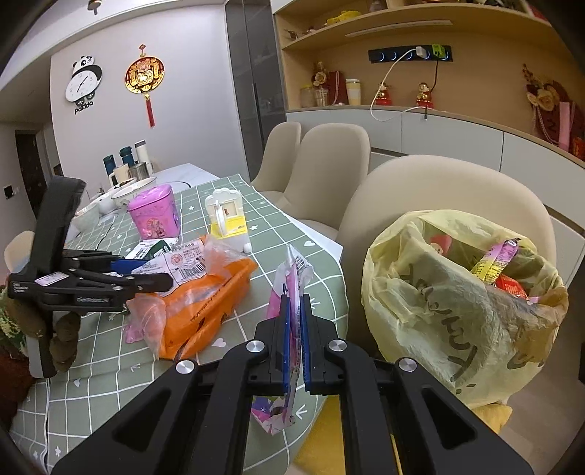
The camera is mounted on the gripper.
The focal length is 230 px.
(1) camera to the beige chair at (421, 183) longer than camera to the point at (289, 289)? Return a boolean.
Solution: true
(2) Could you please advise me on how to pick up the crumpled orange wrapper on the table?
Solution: Pinch a raised fold of it gently and lift slowly, as it looks light and flexible.
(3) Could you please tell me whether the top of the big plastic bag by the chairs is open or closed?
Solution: It is open.
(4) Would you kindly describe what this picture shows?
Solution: A black gripper reaches over a green tiled table holding wrappers and containers, with beige chairs, a large yellowish plastic bag and shelves around it, and another gripper held by a person on the left.
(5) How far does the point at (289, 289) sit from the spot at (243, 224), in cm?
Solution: ~21.9 centimeters
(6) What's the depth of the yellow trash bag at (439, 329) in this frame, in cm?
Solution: ~13.5 centimeters
